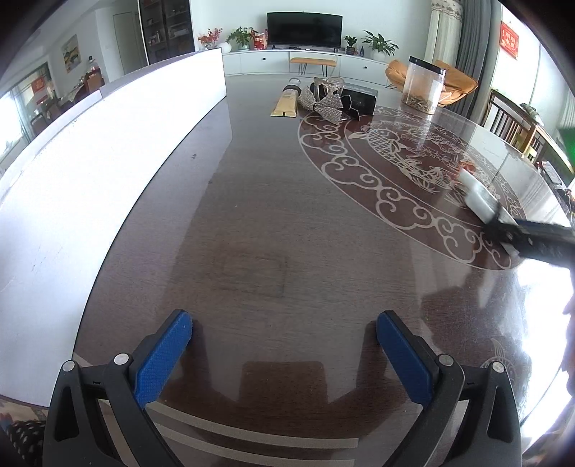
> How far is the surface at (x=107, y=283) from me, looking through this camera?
126 mm
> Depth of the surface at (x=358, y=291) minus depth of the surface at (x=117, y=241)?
-22 mm
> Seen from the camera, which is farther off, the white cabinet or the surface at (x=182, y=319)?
the white cabinet
